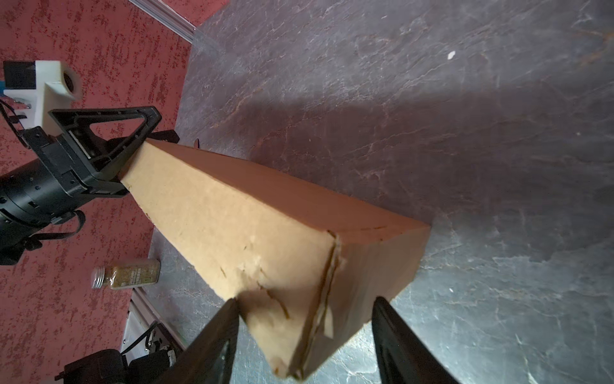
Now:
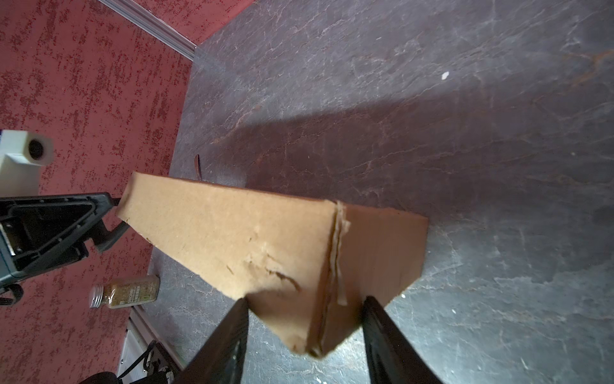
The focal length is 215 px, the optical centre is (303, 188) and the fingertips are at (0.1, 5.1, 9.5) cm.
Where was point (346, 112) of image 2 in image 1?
[349, 94]
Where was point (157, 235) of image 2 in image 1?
[157, 213]
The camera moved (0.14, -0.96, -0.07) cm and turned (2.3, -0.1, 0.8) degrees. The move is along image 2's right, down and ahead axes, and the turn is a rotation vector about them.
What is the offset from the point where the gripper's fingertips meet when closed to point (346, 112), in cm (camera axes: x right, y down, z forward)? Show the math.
Match in image 1: (349, 94)
Lens distortion: small
Without the rotation = (349, 94) rotated by (-2.3, 0.1, -0.8) degrees = (347, 103)
Parallax in y = 103 − 112 = -9 px, too small to triangulate
Depth ≈ 27.6 cm
Right of the camera ≈ 5.6 cm
Down from the camera ≈ -9.0 cm
From the fingertips = (right, down, depth) − fingertips = (5.6, -9.0, 27.6) − (0.1, 5.1, 9.5) = (5.5, -14.1, 18.1) cm
Between the fingers? no
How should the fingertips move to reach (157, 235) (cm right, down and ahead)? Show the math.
Match in image 1: (157, 213)
Lens distortion: small, but non-square pixels can throw off triangulation
Depth ≈ 17.1 cm
Right of the camera ≈ -11.6 cm
Down from the camera ≈ 3.5 cm
From the fingertips = (right, down, depth) − fingertips = (-11.6, 3.5, 17.1) − (0.1, 5.1, 9.5) = (-11.7, -1.6, 7.6) cm
Between the fingers? no
